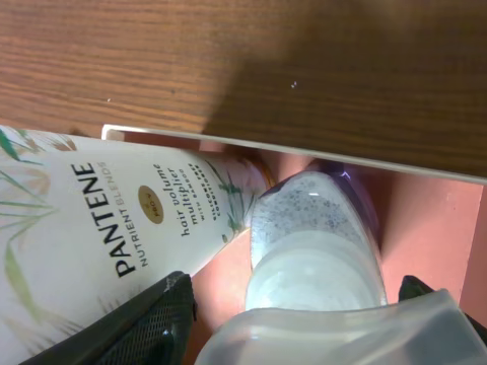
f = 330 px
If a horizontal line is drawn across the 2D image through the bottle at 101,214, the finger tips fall below it.
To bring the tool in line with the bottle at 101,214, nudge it left.
